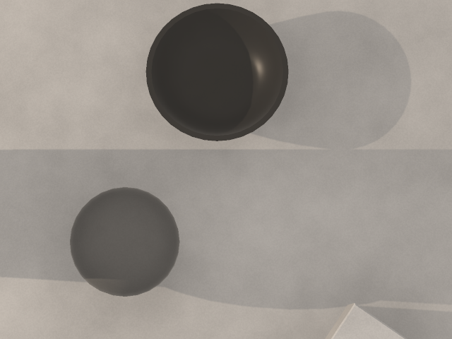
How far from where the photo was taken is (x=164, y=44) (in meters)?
0.531

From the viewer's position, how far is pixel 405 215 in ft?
1.752

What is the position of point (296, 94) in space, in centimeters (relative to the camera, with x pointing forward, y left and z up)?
(54.6, -4.0, 4.3)

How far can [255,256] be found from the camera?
0.530 meters

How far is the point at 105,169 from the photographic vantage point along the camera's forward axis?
0.539 m

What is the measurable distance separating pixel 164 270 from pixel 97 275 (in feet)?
0.113

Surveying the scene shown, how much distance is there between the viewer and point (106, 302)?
52.6 centimetres

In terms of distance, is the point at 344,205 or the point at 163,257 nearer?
the point at 163,257

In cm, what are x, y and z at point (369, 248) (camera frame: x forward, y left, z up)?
(53.1, -7.9, -4.4)

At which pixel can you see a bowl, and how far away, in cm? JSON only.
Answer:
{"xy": [217, 72], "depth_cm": 54.4}

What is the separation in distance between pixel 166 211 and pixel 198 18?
11.3 centimetres

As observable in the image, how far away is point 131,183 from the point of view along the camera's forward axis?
1.764 feet

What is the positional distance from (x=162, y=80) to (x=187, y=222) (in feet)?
0.260

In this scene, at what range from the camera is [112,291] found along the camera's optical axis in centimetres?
48.9

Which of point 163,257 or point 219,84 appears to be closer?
point 163,257

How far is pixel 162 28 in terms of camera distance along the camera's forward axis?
527mm
